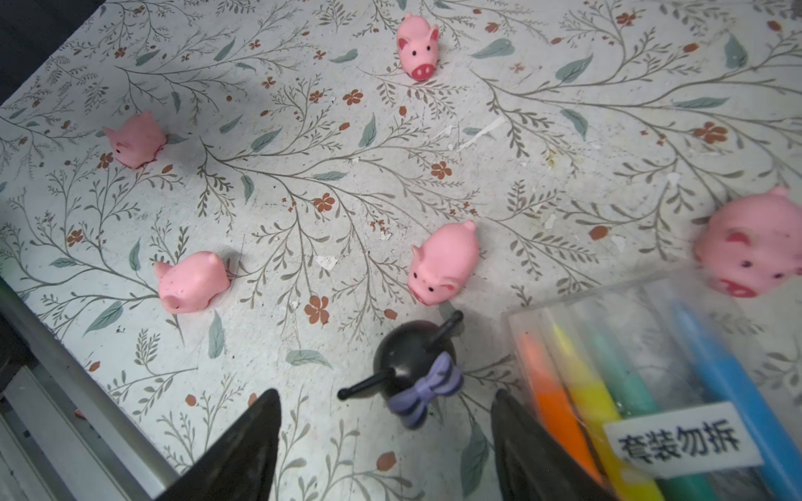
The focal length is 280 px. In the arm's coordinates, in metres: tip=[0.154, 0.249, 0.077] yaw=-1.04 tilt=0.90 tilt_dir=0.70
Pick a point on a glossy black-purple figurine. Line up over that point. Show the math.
Glossy black-purple figurine: pixel (419, 374)
Going straight down, the gripper lands at: (391, 400)
Offset right in the picture ≈ 0.010 m
Offset up in the picture ≈ 0.008 m
Picture right, in the arm's axes = (cos(yaw), sin(yaw)) = (cos(-1.04), sin(-1.04)) = (0.506, -0.862)
Picture up, in the arm's axes = (-sin(yaw), cos(yaw)) = (0.862, 0.506)
Move = offset right × picture right + offset up × picture up = 0.010 × (0.506, -0.862) + 0.008 × (0.862, 0.506) = (0.012, -0.005) m
Goal = tip + move = (0.154, 0.249) + (0.012, -0.005) = (0.166, 0.244) m
Distance to move = √(0.012² + (-0.005)²) = 0.013 m
Lined up before the move (within 0.02 m)? 0.013 < 0.02, so yes
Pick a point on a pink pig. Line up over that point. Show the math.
Pink pig: pixel (447, 256)
Going straight down, the gripper lands at: (391, 400)
Offset right in the picture ≈ 0.026 m
Offset up in the picture ≈ 0.064 m
Picture right, in the arm's axes = (cos(yaw), sin(yaw)) = (cos(-1.04), sin(-1.04)) = (0.506, -0.862)
Picture up, in the arm's axes = (-sin(yaw), cos(yaw)) = (0.862, 0.506)
Move = offset right × picture right + offset up × picture up = 0.026 × (0.506, -0.862) + 0.064 × (0.862, 0.506) = (0.068, 0.010) m
Goal = tip + move = (0.154, 0.249) + (0.068, 0.010) = (0.222, 0.259) m
Distance to move = √(0.068² + 0.010²) = 0.069 m
Lined up before the move (within 0.02 m)? 0.069 ≥ 0.02, so no
